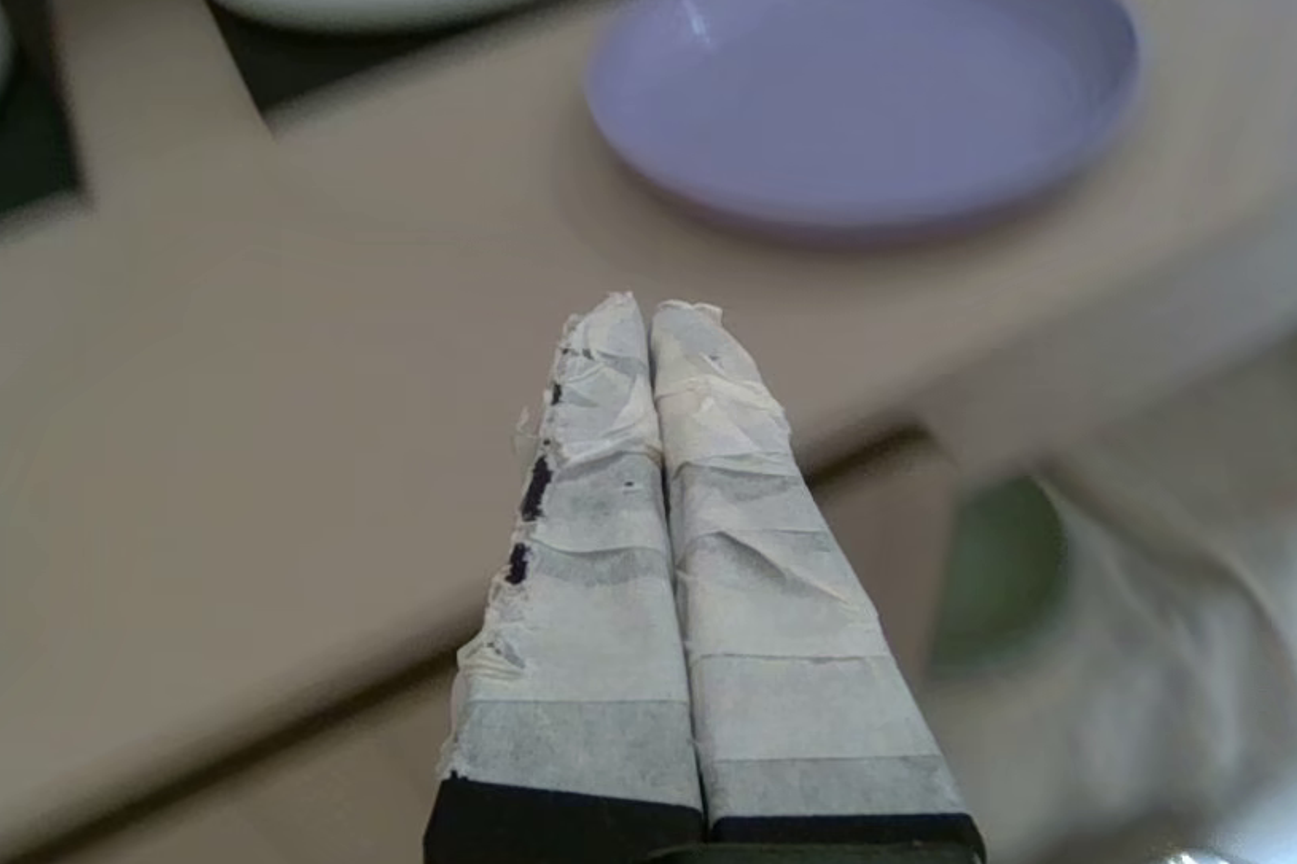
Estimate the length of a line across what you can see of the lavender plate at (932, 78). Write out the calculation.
Actual size ≈ 19.4 cm
Endpoints: (591, 108), (1139, 61)
Apparent size = √((1139 - 591)² + (108 - 61)²) = 550 px
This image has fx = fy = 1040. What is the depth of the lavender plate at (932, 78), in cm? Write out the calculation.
Depth = focal length × actual size / apparent size = 1040 × 19.4 / 550 = 36.7 cm
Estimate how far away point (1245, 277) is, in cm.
36.4
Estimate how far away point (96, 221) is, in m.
0.44
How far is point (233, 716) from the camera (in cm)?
27.5
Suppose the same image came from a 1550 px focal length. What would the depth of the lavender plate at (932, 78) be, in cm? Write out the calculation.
Depth = focal length × actual size / apparent size = 1550 × 19.4 / 550 = 54.7 cm
